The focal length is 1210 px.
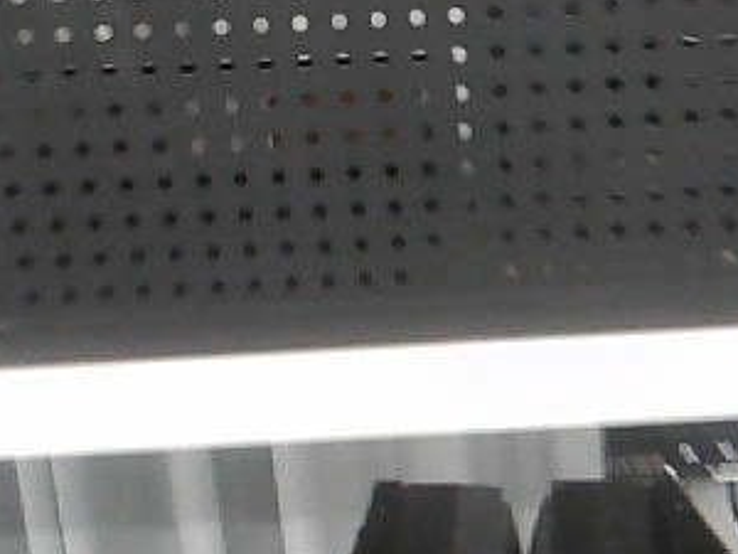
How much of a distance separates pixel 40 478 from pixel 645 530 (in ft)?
4.30

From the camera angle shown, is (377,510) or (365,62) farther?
(365,62)

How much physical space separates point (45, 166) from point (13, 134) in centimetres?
1.8

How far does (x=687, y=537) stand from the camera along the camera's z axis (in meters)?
0.10

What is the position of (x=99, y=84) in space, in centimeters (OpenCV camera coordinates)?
(-11.2, -8.1, 52.9)

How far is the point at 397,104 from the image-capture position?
51.7 cm

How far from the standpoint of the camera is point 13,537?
1.39 metres

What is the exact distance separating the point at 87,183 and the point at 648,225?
0.795ft

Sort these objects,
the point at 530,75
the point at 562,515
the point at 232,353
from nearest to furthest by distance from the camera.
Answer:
the point at 562,515 < the point at 530,75 < the point at 232,353

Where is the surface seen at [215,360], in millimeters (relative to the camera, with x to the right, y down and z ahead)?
(-67, 37, 557)

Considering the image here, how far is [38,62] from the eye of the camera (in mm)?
530

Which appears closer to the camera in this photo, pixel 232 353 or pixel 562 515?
pixel 562 515

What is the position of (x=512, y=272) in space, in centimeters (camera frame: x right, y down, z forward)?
(6.3, -0.2, 53.3)

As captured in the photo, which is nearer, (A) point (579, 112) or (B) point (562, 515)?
(B) point (562, 515)

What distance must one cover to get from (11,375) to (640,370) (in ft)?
0.91

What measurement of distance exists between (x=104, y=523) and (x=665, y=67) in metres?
1.01

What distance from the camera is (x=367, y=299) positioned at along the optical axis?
1.784 feet

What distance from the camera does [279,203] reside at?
53.5 centimetres

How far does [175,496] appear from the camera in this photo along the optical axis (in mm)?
1339

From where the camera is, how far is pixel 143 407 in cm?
54.6

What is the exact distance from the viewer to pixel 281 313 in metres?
0.55

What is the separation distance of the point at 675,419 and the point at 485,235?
11.4 centimetres

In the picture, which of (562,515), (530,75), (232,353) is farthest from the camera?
(232,353)
